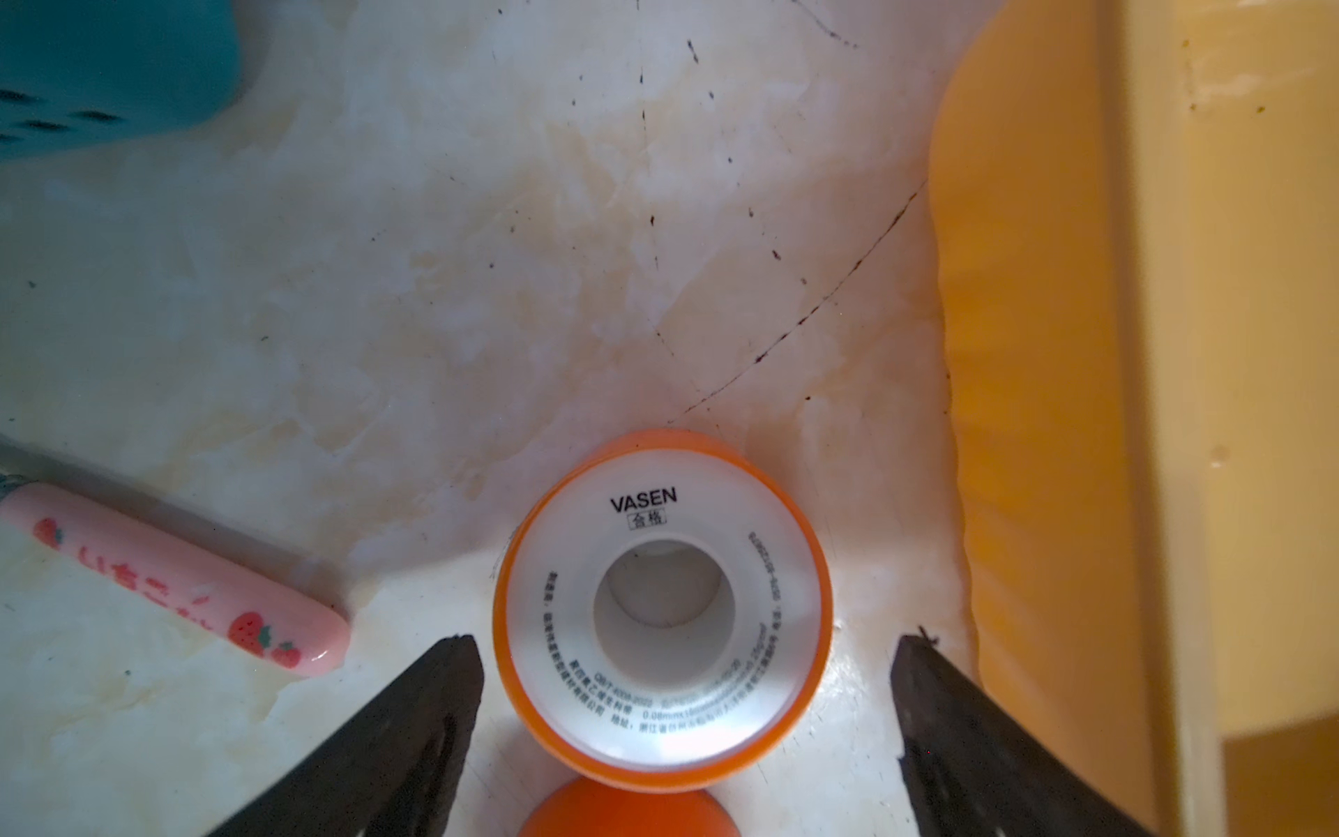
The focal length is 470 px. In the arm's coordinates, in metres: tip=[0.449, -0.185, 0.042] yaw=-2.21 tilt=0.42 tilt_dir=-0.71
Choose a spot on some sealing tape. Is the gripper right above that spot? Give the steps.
Sealing tape: pixel (657, 707)
Spot straight below the gripper: (670, 609)
Error right in the picture ≈ -0.002 m
Error up in the picture ≈ -0.007 m
Picture right, in the arm's axes = (cos(yaw), sin(yaw)) = (cos(-2.21), sin(-2.21)) = (-0.597, -0.803)
Picture up, in the arm's axes = (-sin(yaw), cos(yaw)) = (0.803, -0.597)
Move = error right × picture right + error up × picture up = -0.002 × (-0.597, -0.803) + (-0.007) × (0.803, -0.597) = (-0.004, 0.006) m
New position = tip + move = (0.449, -0.185) + (-0.004, 0.006) = (0.445, -0.179) m
Distance to move = √((-0.004)² + 0.006²) = 0.007 m
Lined up (within 0.02 m)? 0.007 < 0.02, so yes
